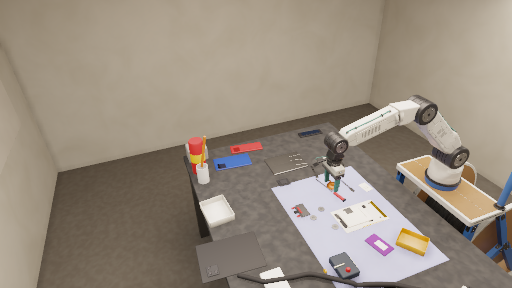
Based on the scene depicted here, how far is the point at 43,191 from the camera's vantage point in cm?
293.7

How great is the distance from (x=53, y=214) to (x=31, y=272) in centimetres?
71.8

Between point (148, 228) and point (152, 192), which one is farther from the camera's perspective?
point (152, 192)

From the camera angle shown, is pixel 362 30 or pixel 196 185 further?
pixel 362 30

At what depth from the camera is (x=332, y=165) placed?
4.763 ft

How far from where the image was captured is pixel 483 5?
2.83 metres

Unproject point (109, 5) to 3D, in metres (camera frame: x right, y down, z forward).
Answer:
(-1.254, -1.186, 2.907)

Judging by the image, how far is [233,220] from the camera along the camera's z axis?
5.933ft

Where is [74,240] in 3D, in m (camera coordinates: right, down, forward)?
(-1.445, 0.768, 2.703)

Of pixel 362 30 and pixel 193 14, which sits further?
pixel 362 30

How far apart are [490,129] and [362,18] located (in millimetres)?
1782

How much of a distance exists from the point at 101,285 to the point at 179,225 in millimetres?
699

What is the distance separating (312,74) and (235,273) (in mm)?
2947

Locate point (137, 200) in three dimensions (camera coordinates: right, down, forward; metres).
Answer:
(-1.074, 0.512, 3.076)

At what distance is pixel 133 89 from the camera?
3337 millimetres

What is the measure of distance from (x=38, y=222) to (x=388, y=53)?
12.829 ft

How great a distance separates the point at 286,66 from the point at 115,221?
2364 mm

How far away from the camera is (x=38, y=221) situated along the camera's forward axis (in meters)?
2.67

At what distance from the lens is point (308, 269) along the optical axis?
1.54m

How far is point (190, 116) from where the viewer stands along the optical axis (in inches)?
145.86

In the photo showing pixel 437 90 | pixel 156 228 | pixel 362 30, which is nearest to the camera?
pixel 156 228

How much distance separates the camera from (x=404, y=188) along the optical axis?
197.4 centimetres

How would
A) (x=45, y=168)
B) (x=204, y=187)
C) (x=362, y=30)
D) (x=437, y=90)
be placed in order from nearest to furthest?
(x=204, y=187), (x=45, y=168), (x=437, y=90), (x=362, y=30)
